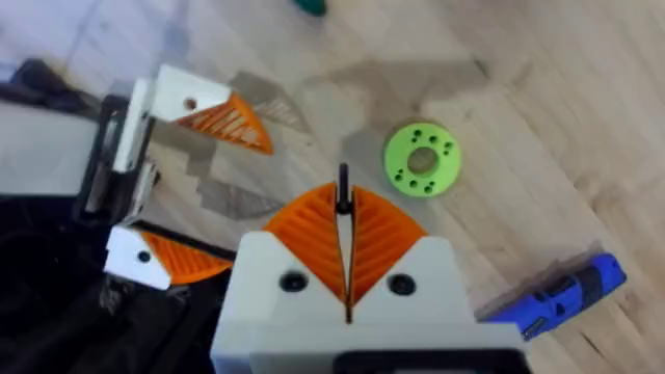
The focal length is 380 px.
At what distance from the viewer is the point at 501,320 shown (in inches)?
19.49

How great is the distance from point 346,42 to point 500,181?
248 mm

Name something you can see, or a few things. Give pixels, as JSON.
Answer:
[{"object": "thin dark screw", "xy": [343, 197]}]

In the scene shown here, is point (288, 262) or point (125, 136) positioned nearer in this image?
point (288, 262)

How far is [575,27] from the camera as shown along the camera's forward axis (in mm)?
411

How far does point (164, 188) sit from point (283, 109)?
186 millimetres

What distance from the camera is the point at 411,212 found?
0.483 metres

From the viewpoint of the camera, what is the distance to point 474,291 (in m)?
0.511

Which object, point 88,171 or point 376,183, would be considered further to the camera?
point 376,183

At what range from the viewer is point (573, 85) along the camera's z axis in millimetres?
428

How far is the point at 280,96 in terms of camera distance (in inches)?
17.59

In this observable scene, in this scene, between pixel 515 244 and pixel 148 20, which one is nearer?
pixel 148 20

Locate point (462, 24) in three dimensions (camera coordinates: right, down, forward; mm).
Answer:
(137, -172, 415)

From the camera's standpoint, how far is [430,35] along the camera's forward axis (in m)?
0.420

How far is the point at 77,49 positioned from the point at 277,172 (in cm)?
27.2

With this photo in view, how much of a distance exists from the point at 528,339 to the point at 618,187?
8.61 inches

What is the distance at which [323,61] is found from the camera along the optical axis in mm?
433

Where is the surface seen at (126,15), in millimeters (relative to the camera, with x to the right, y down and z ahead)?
(-238, -188, 428)
